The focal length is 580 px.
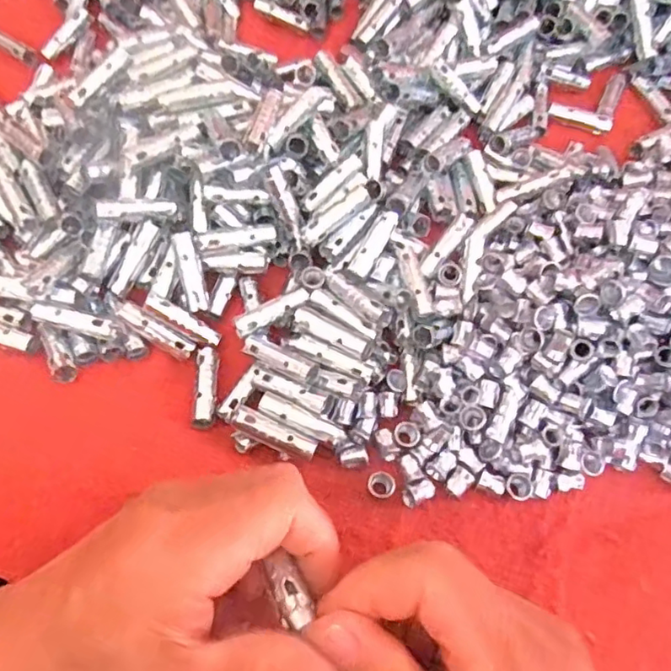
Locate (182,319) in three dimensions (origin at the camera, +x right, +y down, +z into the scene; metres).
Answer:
(-0.075, -0.008, 0.281)

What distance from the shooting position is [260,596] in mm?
192

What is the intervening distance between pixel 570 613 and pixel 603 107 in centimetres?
29.2

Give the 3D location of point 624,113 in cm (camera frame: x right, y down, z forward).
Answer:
(18.2, -14.0, 36.3)

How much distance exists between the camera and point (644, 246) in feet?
0.884

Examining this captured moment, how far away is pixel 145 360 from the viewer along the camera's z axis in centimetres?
28.4

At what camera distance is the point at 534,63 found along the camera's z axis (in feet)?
1.183

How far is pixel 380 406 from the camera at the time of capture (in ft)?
0.906

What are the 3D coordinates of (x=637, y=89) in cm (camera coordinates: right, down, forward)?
(19.3, -15.7, 36.8)

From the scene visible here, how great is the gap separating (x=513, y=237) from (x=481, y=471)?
0.126 meters

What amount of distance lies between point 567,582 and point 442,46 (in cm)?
30.1

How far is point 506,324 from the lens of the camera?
27.5cm

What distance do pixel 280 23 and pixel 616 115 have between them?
9.00 inches

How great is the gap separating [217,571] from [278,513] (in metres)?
0.024

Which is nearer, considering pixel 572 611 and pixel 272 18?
pixel 572 611

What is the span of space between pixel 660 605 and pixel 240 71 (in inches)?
13.01

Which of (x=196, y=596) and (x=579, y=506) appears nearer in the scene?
(x=196, y=596)

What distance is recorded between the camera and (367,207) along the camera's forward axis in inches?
11.58

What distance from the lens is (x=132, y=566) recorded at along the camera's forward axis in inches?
6.39

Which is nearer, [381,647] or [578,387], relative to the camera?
[381,647]

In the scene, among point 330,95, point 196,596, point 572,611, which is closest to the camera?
point 196,596

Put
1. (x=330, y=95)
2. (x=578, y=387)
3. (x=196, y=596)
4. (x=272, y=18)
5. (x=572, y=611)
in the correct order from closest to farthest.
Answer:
(x=196, y=596)
(x=572, y=611)
(x=578, y=387)
(x=330, y=95)
(x=272, y=18)

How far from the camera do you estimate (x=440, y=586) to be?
16.5 cm
